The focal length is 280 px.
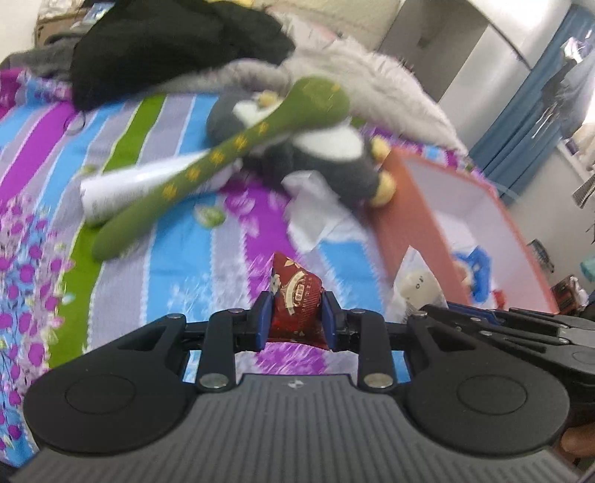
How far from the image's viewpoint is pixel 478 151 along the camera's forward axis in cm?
206.9

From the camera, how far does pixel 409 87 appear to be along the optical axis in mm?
1103

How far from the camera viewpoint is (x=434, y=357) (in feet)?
0.209

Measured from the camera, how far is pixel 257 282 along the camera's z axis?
332 mm

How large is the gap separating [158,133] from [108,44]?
254mm

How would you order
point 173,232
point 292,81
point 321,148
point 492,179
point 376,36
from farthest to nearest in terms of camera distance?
point 492,179 → point 376,36 → point 292,81 → point 321,148 → point 173,232

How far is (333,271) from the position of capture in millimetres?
381

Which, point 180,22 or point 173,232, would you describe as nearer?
point 173,232

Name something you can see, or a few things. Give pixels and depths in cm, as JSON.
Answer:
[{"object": "red foil packet", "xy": [297, 293], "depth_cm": 14.7}, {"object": "grey furry blanket", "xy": [379, 78], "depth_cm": 93.6}, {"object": "white tube", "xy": [129, 189], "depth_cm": 29.9}, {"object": "black garment", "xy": [167, 48], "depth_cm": 40.8}, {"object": "striped floral bedspread", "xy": [167, 282], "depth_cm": 29.0}]

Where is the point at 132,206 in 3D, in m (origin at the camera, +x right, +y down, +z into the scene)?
(-0.198, -0.034, 0.293)

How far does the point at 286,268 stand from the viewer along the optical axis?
16.1 centimetres

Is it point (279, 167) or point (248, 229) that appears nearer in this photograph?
point (248, 229)

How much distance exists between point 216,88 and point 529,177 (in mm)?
2421

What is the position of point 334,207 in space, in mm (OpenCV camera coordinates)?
(58, -42, 424)

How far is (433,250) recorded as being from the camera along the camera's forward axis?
0.335 m

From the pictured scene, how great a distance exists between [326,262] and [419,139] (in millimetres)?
595

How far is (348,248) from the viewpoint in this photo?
1.410 feet

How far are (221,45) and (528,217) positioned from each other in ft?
8.253
